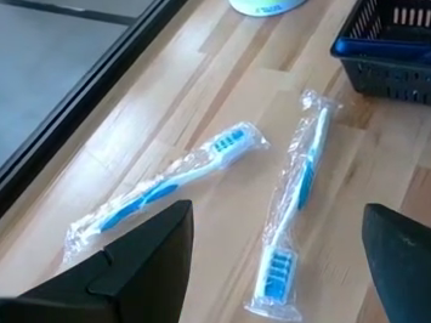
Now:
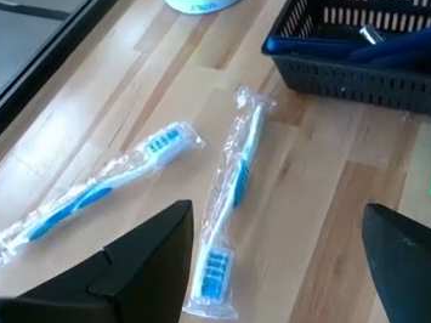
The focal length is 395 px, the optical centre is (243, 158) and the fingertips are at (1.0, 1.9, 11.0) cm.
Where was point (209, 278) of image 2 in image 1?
[273, 279]
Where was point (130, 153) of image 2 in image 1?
[196, 152]
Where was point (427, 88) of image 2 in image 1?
out of view
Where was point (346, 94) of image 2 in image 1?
[418, 97]
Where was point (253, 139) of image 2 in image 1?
[318, 141]
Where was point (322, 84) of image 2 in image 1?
[391, 87]
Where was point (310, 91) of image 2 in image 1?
[378, 94]
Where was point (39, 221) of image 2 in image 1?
[109, 214]
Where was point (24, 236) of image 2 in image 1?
[96, 227]
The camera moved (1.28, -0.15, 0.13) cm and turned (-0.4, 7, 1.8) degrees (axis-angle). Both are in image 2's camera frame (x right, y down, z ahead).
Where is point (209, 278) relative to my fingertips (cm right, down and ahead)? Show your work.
Match in image 1: (273, 279)
Lens distortion: small
With the camera's turn undone = (273, 279) rotated by (0.4, -7, -1.8) degrees = (228, 275)
Shift in x = 228 - 209 = 19 px
Pixels from centre = 228 - 243 = -15 px
Depth = (focal length * move right - pixels from centre * move ahead) / shift = (395 * 1.28 - (-15) * 0.13) / 19 = (505.6 - (-1.95)) / 19 = 507.55 / 19 = 26.7 cm
Right of the camera = (x - centre x) * depth / focal length = (209 - 243) * 26.7 / 395 = -2.3 cm
Down from the camera = (y - centre y) * depth / focal length = (278 - 158) * 26.7 / 395 = 8.1 cm
Offset = (right, down, depth) - fingertips = (-2.3, 8.1, 26.7) - (1.0, 1.9, 11.0) = (-3.3, 6.2, 15.7) cm
Is that point where the fingertips would close? no
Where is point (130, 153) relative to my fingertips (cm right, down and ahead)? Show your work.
Match in image 1: (196, 152)
Lens distortion: small
With the camera's turn undone = (196, 152) rotated by (0.4, -7, -1.8) degrees = (146, 151)
Shift in x = 146 - 130 = 16 px
Pixels from centre = 146 - 243 = -97 px
Depth = (focal length * move right - pixels from centre * move ahead) / shift = (395 * 1.28 - (-97) * 0.13) / 16 = (505.6 - (-12.61)) / 16 = 518.21 / 16 = 32.4 cm
Right of the camera = (x - centre x) * depth / focal length = (130 - 243) * 32.4 / 395 = -9.3 cm
Down from the camera = (y - centre y) * depth / focal length = (153 - 158) * 32.4 / 395 = -0.4 cm
Offset = (right, down, depth) - fingertips = (-9.3, -0.4, 32.4) - (1.0, 1.9, 11.0) = (-10.3, -2.3, 21.4) cm
Is that point where the fingertips would close? no
